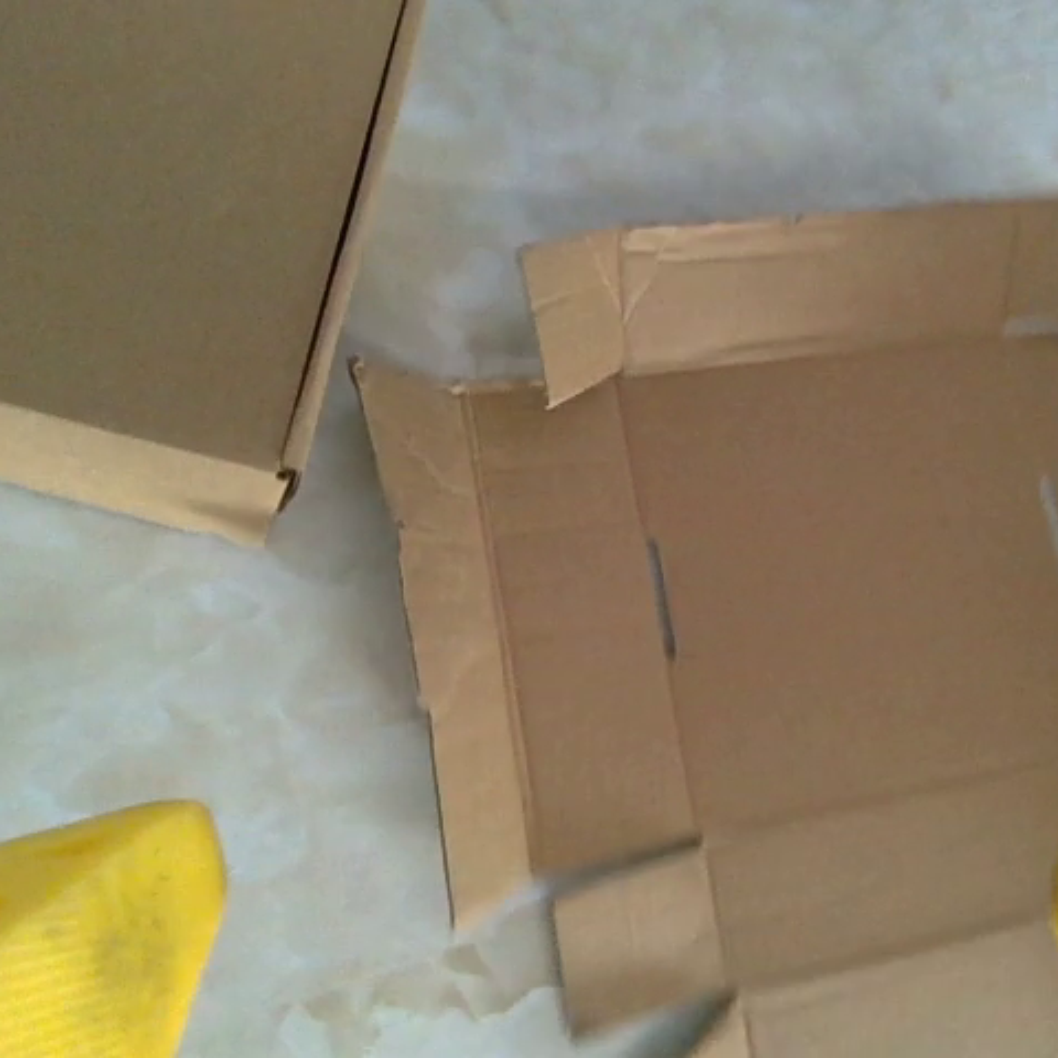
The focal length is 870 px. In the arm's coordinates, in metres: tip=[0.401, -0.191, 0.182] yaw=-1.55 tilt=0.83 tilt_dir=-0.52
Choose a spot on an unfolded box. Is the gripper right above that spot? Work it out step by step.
Unfolded box: at (865, 574)
Going straight down, the gripper lands at: (337, 783)
Offset right in the image ~ 0.163 m
Offset up in the image ~ 0.069 m
Image right, in the arm's axes = (cos(yaw), sin(yaw)) = (cos(-1.55), sin(-1.55)) = (0.021, -1.000)
Image up, in the arm's axes = (-sin(yaw), cos(yaw)) = (1.000, 0.021)
Move = offset right * image right + offset up * image up = 0.163 * (0.021, -1.000) + 0.069 * (1.000, 0.021) = (0.072, -0.162) m
New position = tip + move = (0.401, -0.191) + (0.072, -0.162) = (0.473, -0.353) m
Length of the move = sqrt(0.072**2 + (-0.162)**2) = 0.177 m
Lined up (within 0.02 m)? 0.177 >= 0.02, so no
